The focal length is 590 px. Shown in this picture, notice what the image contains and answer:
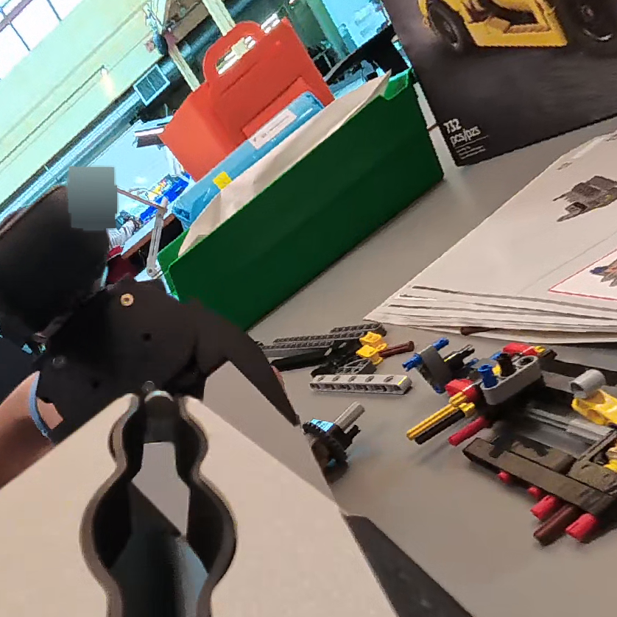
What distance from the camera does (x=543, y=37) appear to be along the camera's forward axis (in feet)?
1.77

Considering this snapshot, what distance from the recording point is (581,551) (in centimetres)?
19.7

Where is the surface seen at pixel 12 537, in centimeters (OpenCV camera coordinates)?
(-4.4, 3.4, 7.7)

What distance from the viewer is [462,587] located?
0.20 metres

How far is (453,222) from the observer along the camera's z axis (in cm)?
54.7

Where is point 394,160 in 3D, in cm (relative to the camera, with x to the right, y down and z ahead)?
(7.0, -12.6, 65.3)

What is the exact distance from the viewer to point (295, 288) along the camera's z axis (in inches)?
25.57

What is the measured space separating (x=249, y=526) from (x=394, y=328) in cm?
35.1

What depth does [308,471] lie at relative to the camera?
238mm

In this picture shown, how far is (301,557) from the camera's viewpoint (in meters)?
0.08

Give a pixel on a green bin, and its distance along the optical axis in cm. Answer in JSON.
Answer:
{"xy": [300, 217], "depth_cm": 63.0}

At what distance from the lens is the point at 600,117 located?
54.4cm
